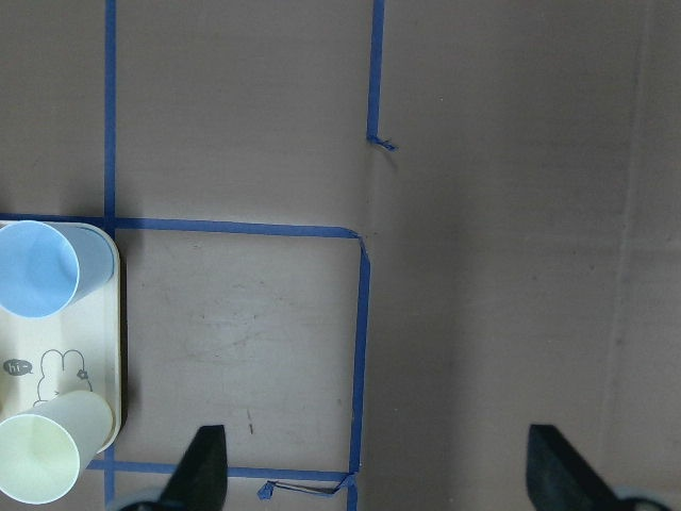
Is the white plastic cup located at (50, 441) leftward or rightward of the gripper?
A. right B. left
B
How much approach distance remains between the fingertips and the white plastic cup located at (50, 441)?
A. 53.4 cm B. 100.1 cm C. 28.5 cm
C
